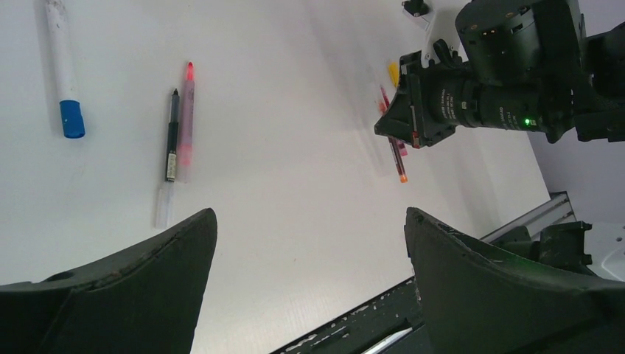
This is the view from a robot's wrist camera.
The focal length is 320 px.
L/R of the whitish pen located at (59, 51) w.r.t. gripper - Left
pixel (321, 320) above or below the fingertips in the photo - Below
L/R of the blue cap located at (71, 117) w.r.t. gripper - Left
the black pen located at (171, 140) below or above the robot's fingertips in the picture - Above
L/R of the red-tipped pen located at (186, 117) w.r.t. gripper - Left
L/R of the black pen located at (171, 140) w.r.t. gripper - Left
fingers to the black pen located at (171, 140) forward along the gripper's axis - 6.2 inches
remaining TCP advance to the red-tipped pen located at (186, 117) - 7.3 inches
